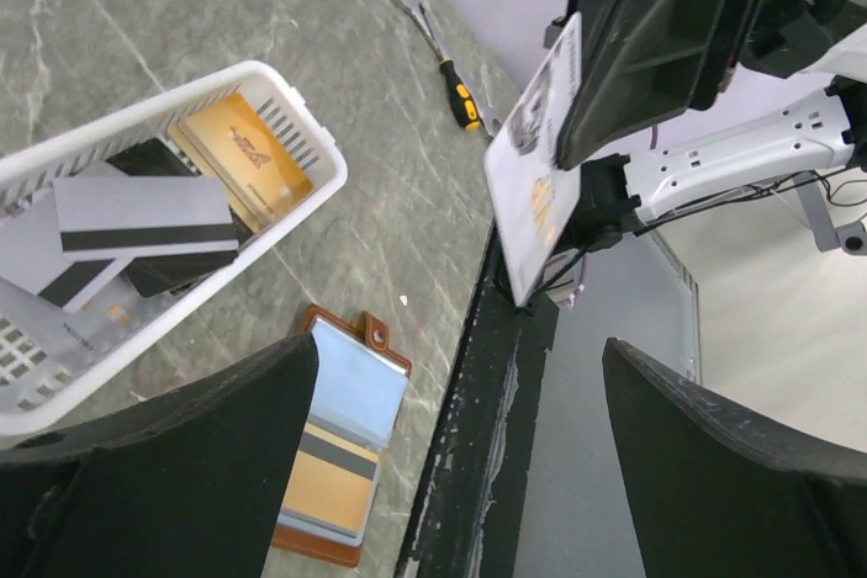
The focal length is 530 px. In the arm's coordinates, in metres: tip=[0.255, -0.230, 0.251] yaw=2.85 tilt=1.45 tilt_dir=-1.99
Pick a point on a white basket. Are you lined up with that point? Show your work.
White basket: pixel (17, 392)
Going straight down, the gripper lands at: (160, 457)
Error right in the image ~ -0.072 m
Error up in the image ~ 0.018 m
Image right, in the arm's axes = (cos(yaw), sin(yaw)) = (cos(2.85), sin(2.85)) = (-0.958, 0.287)
Image up, in the arm's axes = (-sin(yaw), cos(yaw)) = (-0.287, -0.958)
Move = error right * image right + error up * image up = -0.072 * (-0.958, 0.287) + 0.018 * (-0.287, -0.958) = (0.064, -0.038) m
Goal = tip + move = (0.255, -0.230) + (0.064, -0.038) = (0.319, -0.268) m
Distance to move = sqrt(0.064**2 + (-0.038)**2) = 0.074 m
Lined up (within 0.02 m)? 0.074 >= 0.02, so no
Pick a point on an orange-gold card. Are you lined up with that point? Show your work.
Orange-gold card: pixel (228, 133)
Going straight down, the gripper lands at: (160, 457)
Error right in the image ~ -0.023 m, ignoring height (the point only appears right of the landing spot because of the viewpoint)
Error up in the image ~ 0.212 m
Image right, in the arm's axes = (cos(yaw), sin(yaw)) = (cos(2.85), sin(2.85)) = (-0.958, 0.287)
Image up, in the arm's axes = (-sin(yaw), cos(yaw)) = (-0.287, -0.958)
Move = error right * image right + error up * image up = -0.023 * (-0.958, 0.287) + 0.212 * (-0.287, -0.958) = (-0.039, -0.210) m
Goal = tip + move = (0.255, -0.230) + (-0.039, -0.210) = (0.216, -0.440) m
Distance to move = sqrt((-0.039)**2 + (-0.210)**2) = 0.214 m
Lined up (within 0.02 m)? 0.214 >= 0.02, so no
